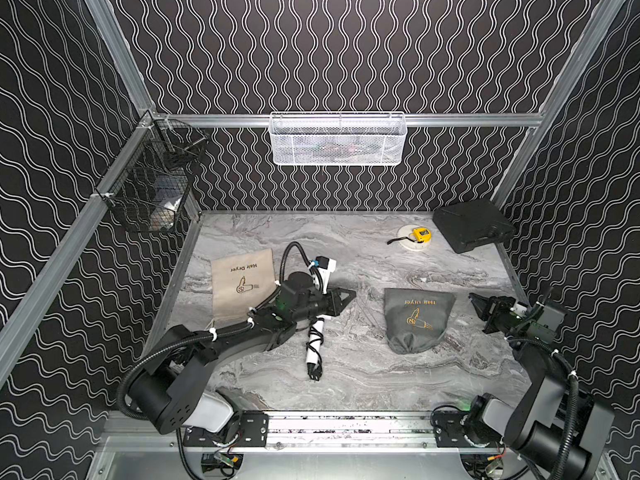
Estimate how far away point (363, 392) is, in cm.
81.8
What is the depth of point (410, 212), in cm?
127.6
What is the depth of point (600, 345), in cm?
74.8
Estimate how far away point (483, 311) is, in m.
0.791
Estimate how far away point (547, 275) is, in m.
0.932
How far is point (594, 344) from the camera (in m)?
0.763
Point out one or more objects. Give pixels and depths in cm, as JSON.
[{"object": "black hard case", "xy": [483, 221], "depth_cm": 114.3}, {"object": "white round coaster", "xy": [406, 231], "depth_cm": 116.8}, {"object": "yellow tape measure", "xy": [423, 234], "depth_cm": 112.8}]
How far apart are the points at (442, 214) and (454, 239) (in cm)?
10.6
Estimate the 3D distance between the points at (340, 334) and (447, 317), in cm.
31.4
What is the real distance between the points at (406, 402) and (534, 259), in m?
0.617
